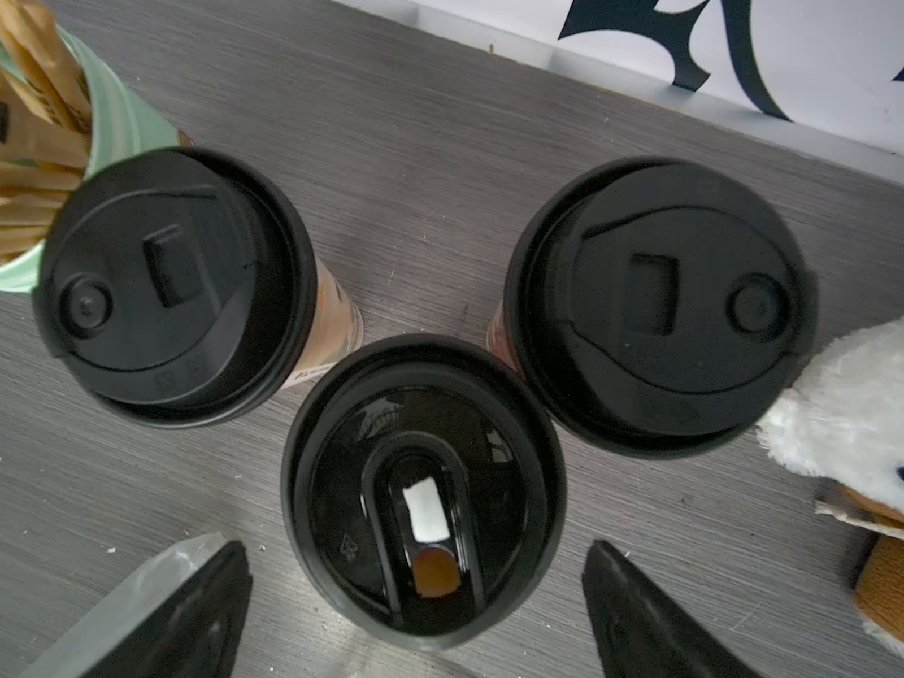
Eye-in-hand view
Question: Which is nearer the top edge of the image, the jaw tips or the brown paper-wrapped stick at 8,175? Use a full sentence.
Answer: The brown paper-wrapped stick at 8,175 is nearer the top of the image than the jaw tips.

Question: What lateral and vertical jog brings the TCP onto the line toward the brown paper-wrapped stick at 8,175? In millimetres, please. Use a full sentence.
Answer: The lateral and vertical move bringing the gripper in line with the brown paper-wrapped stick at 8,175 is 128 mm to the left and 79 mm up.

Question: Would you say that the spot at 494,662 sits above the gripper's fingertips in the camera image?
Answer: No.

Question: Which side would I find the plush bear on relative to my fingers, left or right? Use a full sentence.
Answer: Relative to the gripper, the plush bear is on the right.

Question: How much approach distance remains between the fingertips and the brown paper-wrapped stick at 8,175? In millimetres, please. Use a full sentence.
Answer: The approach-axis offset between the TCP and the brown paper-wrapped stick at 8,175 is 61 mm.

